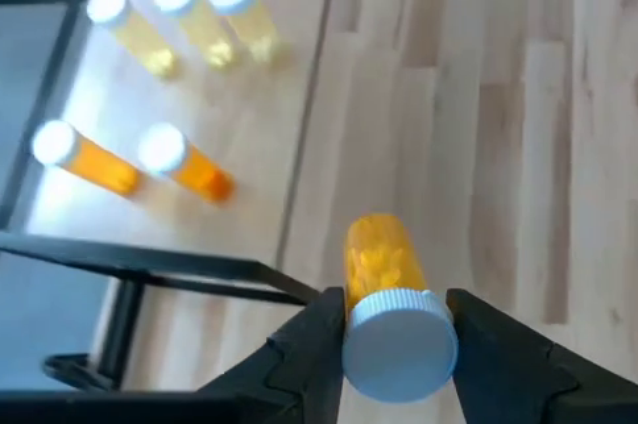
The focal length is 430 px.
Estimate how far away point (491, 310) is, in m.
0.092
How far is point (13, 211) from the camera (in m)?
1.535
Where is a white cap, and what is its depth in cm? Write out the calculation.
Position in the image: (401, 344)
Opposite edges: (400, 289), (400, 402)
Span in the image = 402 − 289 = 113 px
Real span ≈ 2.5 cm
Distance from the camera = focal length × real span / span in the image = 430 × 2.5 / 113 = 9.5 cm
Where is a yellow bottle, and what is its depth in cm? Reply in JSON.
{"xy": [140, 42], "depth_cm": 28.3}
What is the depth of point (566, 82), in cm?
41.1
